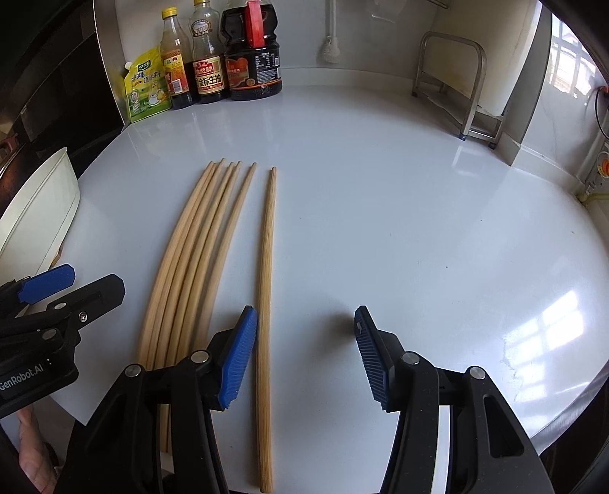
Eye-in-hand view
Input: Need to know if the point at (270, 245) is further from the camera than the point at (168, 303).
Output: yep
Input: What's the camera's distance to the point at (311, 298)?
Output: 13.6 cm
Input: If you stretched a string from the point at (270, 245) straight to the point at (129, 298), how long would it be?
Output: 11.3 cm
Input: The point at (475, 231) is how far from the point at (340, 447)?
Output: 19.3 cm
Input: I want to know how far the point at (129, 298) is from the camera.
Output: 13.4 cm
